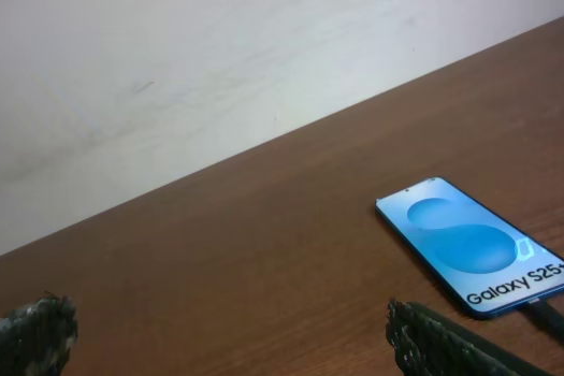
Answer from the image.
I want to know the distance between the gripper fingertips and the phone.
25.2 cm.
